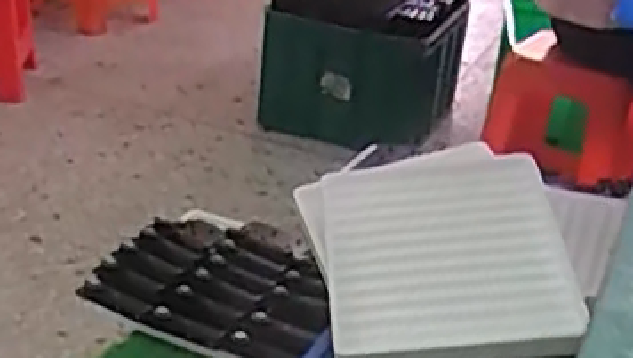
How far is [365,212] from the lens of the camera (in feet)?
4.333

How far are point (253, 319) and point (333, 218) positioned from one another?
167mm

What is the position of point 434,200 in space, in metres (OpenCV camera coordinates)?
(0.152, 0.027, 1.327)

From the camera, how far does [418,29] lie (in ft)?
8.468

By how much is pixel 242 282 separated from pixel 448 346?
13.05 inches

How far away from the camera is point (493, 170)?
1337 millimetres

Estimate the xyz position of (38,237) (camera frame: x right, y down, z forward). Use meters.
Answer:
(-0.632, 0.134, 2.269)

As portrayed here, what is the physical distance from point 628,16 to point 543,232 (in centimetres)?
41.3

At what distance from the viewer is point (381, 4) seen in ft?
8.470

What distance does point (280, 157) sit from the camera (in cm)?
267.4

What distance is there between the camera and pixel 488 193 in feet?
4.329

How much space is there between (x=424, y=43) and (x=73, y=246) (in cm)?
101.9

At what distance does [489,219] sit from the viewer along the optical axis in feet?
4.258

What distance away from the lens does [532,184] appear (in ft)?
4.305

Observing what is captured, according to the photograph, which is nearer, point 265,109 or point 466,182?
point 466,182

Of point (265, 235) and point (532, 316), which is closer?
point (532, 316)

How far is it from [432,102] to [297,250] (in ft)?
4.654

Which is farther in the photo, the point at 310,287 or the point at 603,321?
the point at 310,287

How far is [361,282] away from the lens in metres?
1.248

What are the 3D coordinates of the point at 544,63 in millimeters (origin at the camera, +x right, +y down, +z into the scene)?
(501, -255, 2271)

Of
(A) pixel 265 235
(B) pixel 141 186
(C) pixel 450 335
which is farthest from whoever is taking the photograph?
(B) pixel 141 186

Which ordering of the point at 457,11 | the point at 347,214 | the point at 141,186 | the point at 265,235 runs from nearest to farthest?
the point at 347,214
the point at 265,235
the point at 141,186
the point at 457,11

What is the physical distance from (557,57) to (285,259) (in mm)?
1081
